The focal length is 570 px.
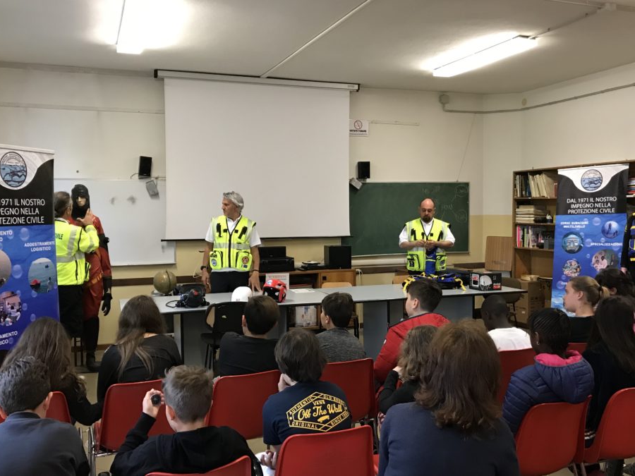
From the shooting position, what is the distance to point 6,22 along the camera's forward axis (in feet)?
16.6

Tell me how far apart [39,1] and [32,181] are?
1.50 m

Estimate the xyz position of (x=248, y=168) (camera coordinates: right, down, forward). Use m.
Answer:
(-0.89, -0.89, 7.35)

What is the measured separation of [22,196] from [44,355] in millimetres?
1921

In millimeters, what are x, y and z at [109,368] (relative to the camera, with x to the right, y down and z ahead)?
(-1050, 658, 2903)

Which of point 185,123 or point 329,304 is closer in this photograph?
point 329,304

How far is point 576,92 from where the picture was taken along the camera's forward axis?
755 cm

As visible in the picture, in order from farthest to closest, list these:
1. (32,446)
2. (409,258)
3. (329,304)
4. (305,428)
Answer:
(409,258) > (329,304) > (305,428) > (32,446)

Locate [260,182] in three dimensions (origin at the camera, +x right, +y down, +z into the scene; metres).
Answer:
(-0.73, -0.72, 7.42)

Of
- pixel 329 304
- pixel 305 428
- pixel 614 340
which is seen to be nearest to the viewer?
pixel 305 428

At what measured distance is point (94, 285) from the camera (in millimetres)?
5794

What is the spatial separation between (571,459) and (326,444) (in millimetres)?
1224

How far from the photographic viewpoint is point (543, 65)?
6872 mm

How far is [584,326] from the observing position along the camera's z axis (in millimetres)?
3511

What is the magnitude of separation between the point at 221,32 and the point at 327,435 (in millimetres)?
4365

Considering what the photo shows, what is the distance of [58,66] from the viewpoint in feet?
21.7

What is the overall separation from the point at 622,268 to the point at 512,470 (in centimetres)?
499

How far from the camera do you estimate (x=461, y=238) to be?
871 cm

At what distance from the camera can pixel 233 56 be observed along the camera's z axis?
6283 mm

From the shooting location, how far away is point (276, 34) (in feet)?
18.1

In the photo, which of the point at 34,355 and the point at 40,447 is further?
the point at 34,355

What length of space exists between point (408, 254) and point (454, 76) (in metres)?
2.53

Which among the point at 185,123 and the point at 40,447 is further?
the point at 185,123
